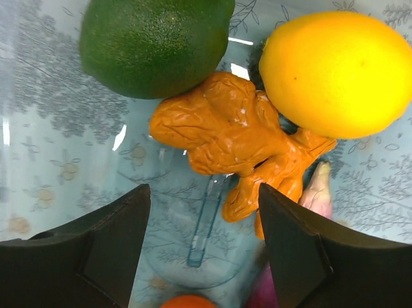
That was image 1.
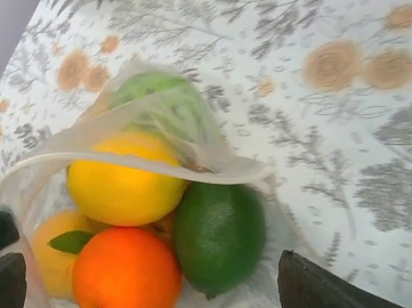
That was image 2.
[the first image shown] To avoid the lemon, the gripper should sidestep left.
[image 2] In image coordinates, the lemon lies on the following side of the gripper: left.
